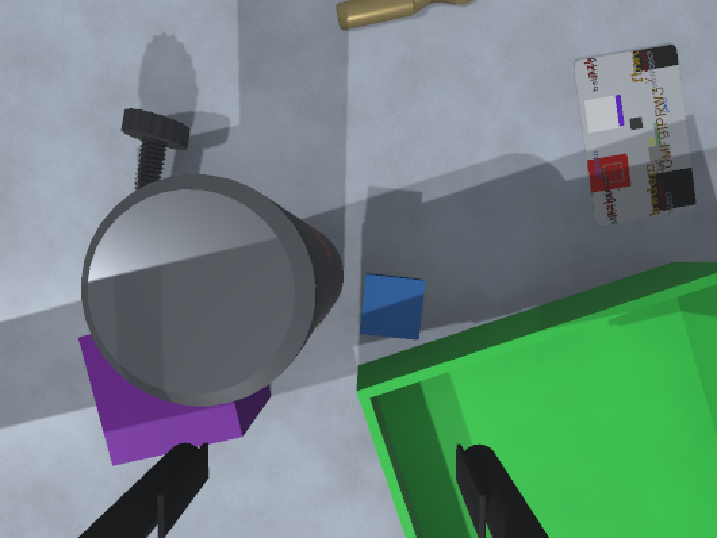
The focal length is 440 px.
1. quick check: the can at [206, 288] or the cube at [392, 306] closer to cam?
can
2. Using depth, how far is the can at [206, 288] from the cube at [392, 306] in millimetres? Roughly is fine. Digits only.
117
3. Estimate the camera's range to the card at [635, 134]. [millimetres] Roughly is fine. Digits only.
225
